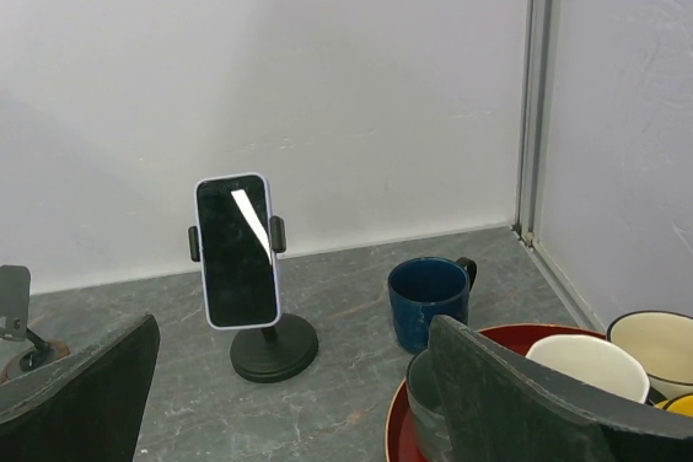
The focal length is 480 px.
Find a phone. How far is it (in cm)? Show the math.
Location: (232, 203)
Edge pixels: (230, 176), (245, 329)
Span in the image = √((245 - 230)² + (329 - 176)²) = 154 px
Real span ≈ 14.9 cm
Distance from the camera = focal length · real span / span in the image = 480 · 14.9 / 154 = 46.4 cm
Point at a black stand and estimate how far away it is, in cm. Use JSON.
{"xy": [273, 353], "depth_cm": 58.5}
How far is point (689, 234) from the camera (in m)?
0.421
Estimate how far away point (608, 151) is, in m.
0.529
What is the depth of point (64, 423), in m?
0.090
